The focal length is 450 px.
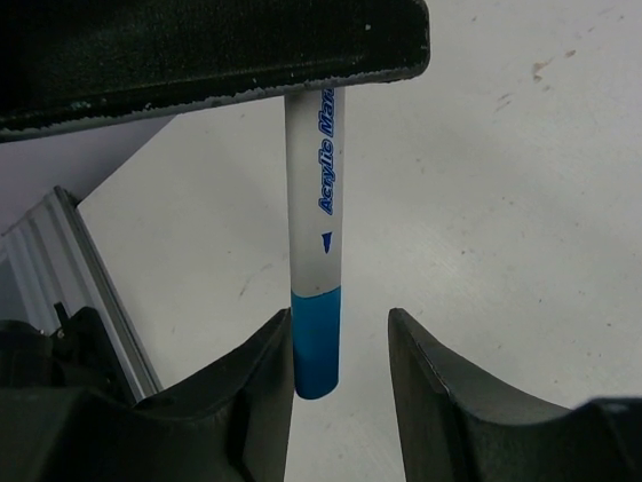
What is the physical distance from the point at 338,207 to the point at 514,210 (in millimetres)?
313

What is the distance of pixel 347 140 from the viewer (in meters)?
0.458

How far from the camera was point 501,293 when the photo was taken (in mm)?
347

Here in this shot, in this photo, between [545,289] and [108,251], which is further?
[108,251]

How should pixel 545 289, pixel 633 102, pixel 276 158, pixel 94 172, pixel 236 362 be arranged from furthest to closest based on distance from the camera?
pixel 94 172, pixel 276 158, pixel 633 102, pixel 545 289, pixel 236 362

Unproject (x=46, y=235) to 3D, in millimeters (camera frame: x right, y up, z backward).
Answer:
(-335, 7, -564)

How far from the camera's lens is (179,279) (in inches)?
18.59

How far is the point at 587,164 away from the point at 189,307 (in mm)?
386

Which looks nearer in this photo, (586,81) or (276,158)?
(586,81)

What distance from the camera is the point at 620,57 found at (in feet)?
1.250

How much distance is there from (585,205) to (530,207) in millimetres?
41

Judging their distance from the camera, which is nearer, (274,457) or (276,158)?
(274,457)

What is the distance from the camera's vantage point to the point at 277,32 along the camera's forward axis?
0.244 ft

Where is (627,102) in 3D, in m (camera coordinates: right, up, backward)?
(0.259, 0.117, -0.364)

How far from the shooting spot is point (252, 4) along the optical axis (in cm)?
7.3

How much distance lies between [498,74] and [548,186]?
0.128 meters

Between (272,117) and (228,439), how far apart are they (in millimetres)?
476

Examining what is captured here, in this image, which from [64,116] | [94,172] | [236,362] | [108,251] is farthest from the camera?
[94,172]

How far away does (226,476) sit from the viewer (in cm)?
6.4

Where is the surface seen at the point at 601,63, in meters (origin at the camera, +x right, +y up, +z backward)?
(0.250, 0.159, -0.386)

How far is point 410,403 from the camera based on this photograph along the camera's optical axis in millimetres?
99

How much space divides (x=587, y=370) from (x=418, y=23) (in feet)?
1.027

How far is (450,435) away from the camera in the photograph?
6.2 cm
